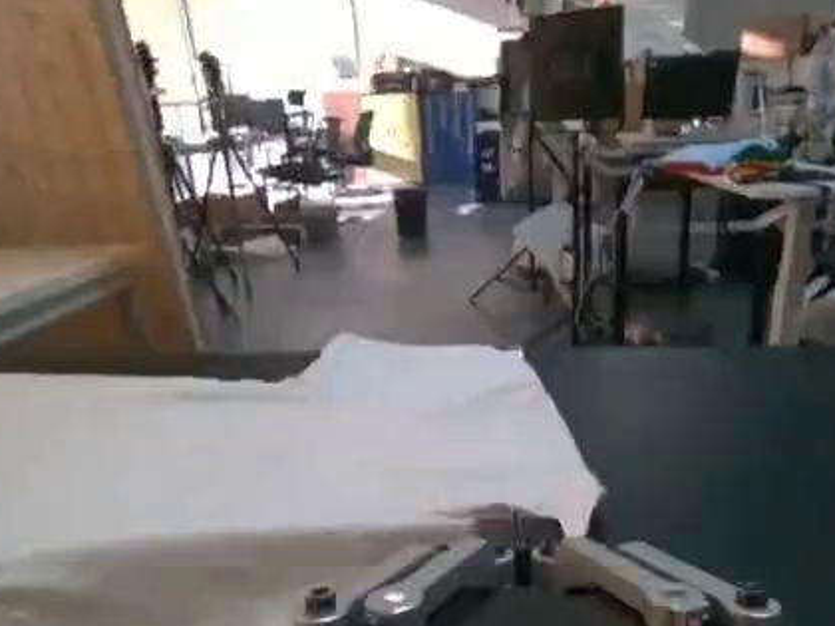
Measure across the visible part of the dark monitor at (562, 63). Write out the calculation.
Real size ≈ 32.2 cm
Opposite edges: (529, 65), (623, 62)
Size in pixels = √((623 − 529)² + (65 − 62)²) = 94 px
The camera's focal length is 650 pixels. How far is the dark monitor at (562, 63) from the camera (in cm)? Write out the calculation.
Distance = focal length × real size ÷ size in pixels = 650 × 32.2 ÷ 94 = 222.7 cm
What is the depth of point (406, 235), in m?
5.44
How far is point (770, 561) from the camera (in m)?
0.33
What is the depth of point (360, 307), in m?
3.62
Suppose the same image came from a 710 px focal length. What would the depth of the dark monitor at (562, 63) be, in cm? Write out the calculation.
Distance = focal length × real size ÷ size in pixels = 710 × 32.2 ÷ 94 = 243.2 cm
